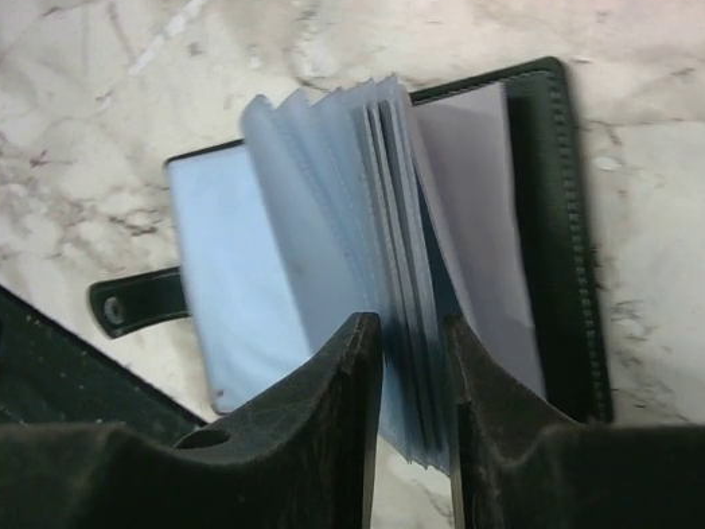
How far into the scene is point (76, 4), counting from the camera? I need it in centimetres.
25.7
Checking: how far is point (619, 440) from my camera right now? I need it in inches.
1.3
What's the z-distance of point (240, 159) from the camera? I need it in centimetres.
19.6
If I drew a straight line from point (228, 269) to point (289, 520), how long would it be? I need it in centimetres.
14.5
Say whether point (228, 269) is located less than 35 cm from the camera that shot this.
Yep
